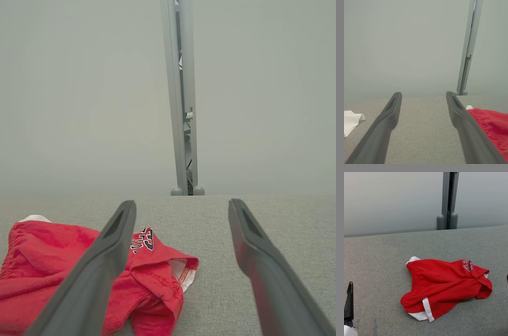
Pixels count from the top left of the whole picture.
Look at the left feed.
The garment at (49, 265) has a depth from the camera of two hundred fifty-seven millimetres.
In the real scene, the spot at (107, 235) and the garment at (49, 265) are separated by two hundred twenty-three millimetres, point to point.
Judging by eye, the spot at (138, 48) is six hundred forty-eight millimetres from the camera.
